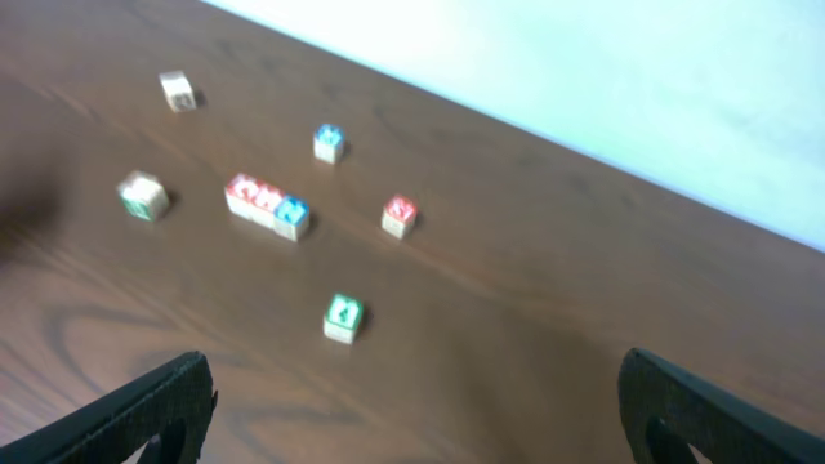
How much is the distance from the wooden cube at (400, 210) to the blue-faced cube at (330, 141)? 5.6 inches.
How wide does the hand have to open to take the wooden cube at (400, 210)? 1.6 inches.
